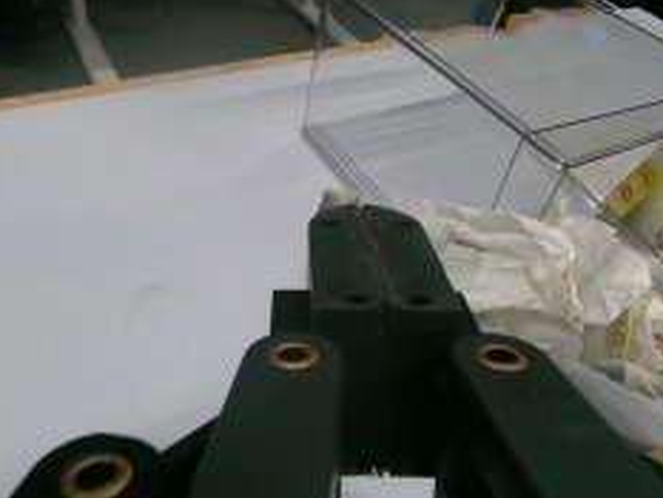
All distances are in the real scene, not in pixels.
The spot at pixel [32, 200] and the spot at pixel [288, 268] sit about 14.7 cm from each other.
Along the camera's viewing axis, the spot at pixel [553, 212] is 25.3 cm out.
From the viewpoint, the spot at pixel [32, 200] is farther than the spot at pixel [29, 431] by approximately 8.7 cm.
